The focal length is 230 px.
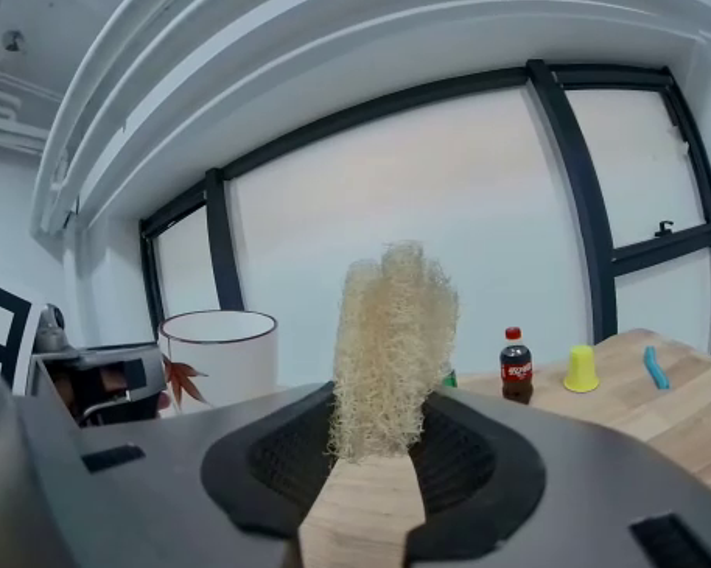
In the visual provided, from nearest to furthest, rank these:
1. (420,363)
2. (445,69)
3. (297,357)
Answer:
1. (420,363)
2. (445,69)
3. (297,357)

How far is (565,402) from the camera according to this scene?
0.321 meters

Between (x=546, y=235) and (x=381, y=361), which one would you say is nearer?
(x=381, y=361)

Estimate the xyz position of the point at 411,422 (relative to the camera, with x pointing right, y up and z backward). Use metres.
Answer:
(0.022, -0.058, -0.089)

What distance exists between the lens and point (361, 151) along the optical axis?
927 millimetres

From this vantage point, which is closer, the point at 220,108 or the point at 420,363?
the point at 420,363

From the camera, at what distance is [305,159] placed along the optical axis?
101.9 centimetres

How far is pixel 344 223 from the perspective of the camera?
38.58 inches

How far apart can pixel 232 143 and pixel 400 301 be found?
1.244 m

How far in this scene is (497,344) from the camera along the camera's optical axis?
0.814 m

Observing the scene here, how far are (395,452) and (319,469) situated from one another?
3.4 centimetres

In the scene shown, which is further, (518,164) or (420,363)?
(518,164)

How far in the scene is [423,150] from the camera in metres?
0.842

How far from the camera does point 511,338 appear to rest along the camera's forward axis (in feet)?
1.226

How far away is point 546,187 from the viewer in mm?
699

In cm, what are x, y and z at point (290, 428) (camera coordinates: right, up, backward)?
(-2.3, -4.9, -7.3)

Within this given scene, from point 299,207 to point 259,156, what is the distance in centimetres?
36.5

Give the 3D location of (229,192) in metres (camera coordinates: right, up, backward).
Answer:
(-0.711, 0.503, -1.186)

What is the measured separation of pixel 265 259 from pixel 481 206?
1005mm

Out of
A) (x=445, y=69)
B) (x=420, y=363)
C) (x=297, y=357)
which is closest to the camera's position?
(x=420, y=363)

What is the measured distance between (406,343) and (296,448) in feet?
0.194

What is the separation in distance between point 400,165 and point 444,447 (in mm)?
981

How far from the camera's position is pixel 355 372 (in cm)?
9.7
